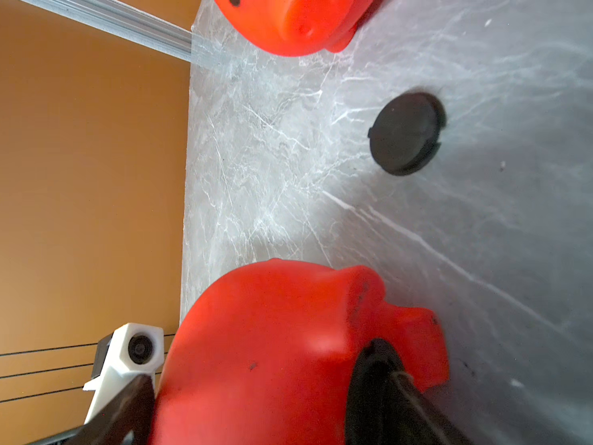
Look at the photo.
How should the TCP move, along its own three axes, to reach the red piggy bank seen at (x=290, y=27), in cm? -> The TCP reaches the red piggy bank seen at (x=290, y=27) after a tool-frame translation of 0.8 centimeters to the right, 11.1 centimeters up and 8.4 centimeters forward.
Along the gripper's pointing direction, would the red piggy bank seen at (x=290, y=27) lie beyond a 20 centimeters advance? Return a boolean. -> false
